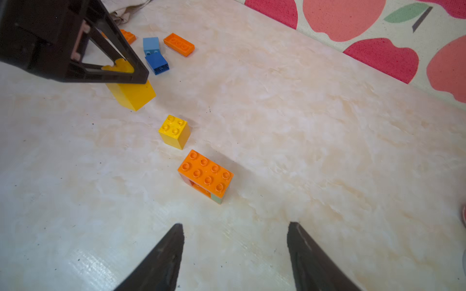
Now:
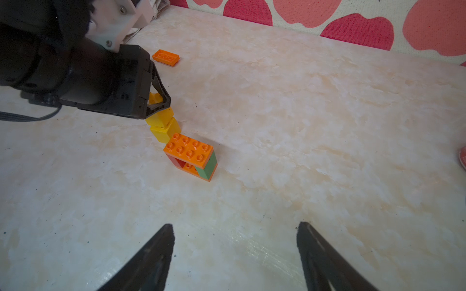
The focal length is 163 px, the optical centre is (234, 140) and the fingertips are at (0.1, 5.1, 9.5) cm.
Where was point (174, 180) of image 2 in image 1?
[181, 197]
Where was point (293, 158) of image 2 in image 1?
[308, 189]
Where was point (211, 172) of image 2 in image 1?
[224, 196]
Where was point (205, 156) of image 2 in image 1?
[225, 186]
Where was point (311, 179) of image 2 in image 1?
[324, 216]
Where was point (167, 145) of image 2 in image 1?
[182, 165]
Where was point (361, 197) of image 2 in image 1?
[371, 243]
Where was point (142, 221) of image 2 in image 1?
[143, 241]
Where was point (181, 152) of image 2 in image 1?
[199, 177]
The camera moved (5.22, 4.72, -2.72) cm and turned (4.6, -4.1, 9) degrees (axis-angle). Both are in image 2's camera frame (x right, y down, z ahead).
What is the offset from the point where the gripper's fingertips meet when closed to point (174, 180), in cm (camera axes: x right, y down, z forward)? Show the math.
In image 1: (181, 197)
Lens distortion: small
Without the rotation = (181, 197) rotated by (-4.6, 4.1, -9) degrees = (203, 218)
Shift in y = 218 − 180 = 38 px
Pixels from centre = 218 − 140 = 78 px
Depth = (focal length × move down − pixels from centre × move ahead) / shift = (163 × 4.72 − 78 × (-2.72)) / 38 = (769.36 − (-212.16)) / 38 = 981.52 / 38 = 25.8 cm
Right of the camera ≈ -9.5 cm
Down from the camera ≈ 5.9 cm
Offset = (right, down, depth) − fingertips = (-9.5, 5.9, 25.8) − (0.1, 5.1, 9.5) = (-9.6, 0.8, 16.3) cm
Would the fingertips close on that exact spot? no
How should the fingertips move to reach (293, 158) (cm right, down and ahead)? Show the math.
In image 1: (308, 189)
Lens distortion: small
Without the rotation = (308, 189) rotated by (-4.6, 4.1, -9) degrees = (333, 192)
Shift in x = 333 − 293 = 40 px
Pixels from centre = 333 − 234 = 99 px
Depth = (focal length × move right − pixels from centre × move ahead) / shift = (163 × 5.22 − 99 × (-2.72)) / 40 = (850.86 − (-269.28)) / 40 = 1120.14 / 40 = 28.0 cm
Right of the camera ≈ 10.2 cm
Down from the camera ≈ 2.8 cm
Offset = (right, down, depth) − fingertips = (10.2, 2.8, 28.0) − (0.1, 5.1, 9.5) = (10.1, -2.3, 18.5) cm
Would the fingertips close on that exact spot? no
